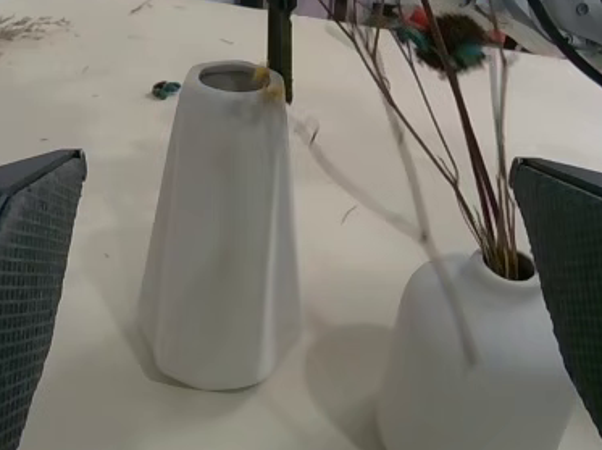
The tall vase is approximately six centimetres in width.
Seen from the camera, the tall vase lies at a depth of twenty-six centimetres.
